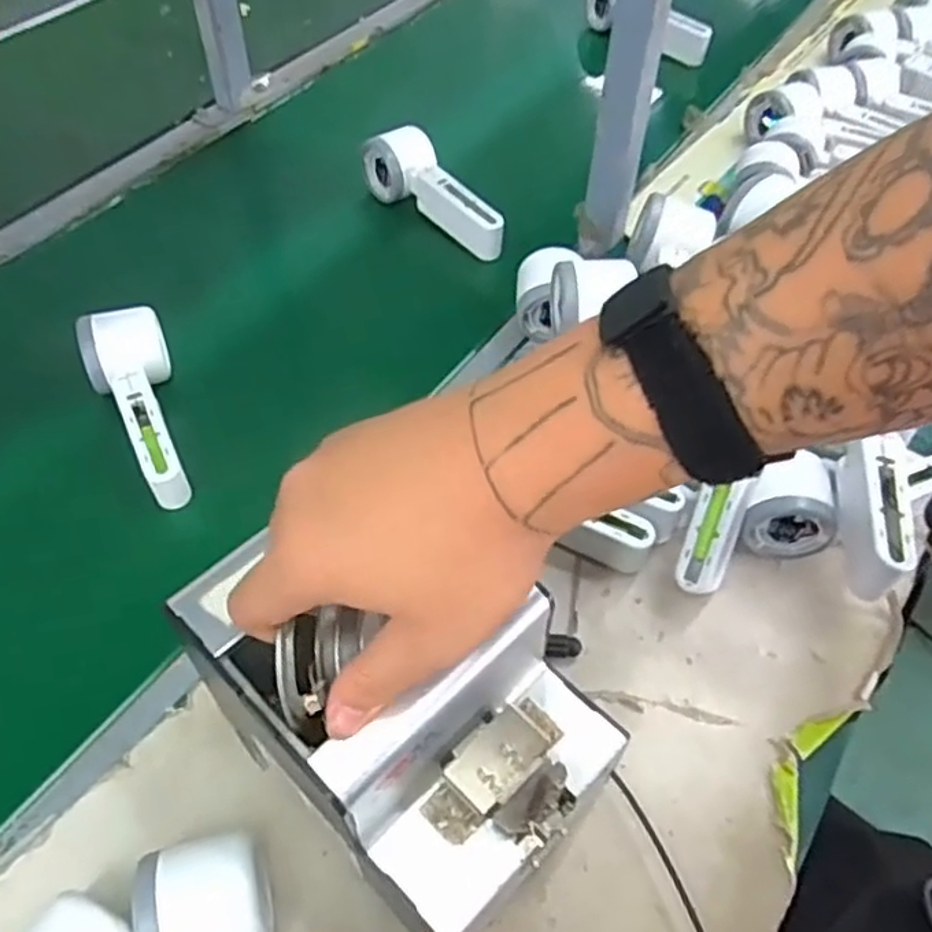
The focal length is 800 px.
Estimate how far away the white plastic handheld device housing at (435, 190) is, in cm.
74.6
